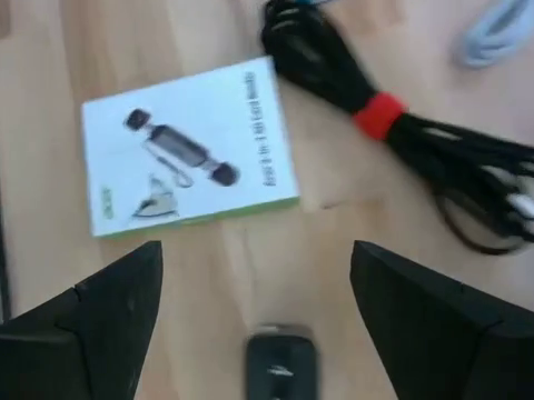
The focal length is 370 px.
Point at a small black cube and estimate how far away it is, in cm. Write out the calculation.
Pixel: (279, 361)
Endpoints: (245, 361), (317, 361)
Span in pixels = 317 − 245 = 72 px
Real span ≈ 3.0 cm
Distance from the camera = focal length × real span / span in pixels = 370 × 3.0 / 72 = 15.4 cm
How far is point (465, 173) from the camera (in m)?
0.17
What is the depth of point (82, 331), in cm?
6.1
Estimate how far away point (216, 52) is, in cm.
22.9
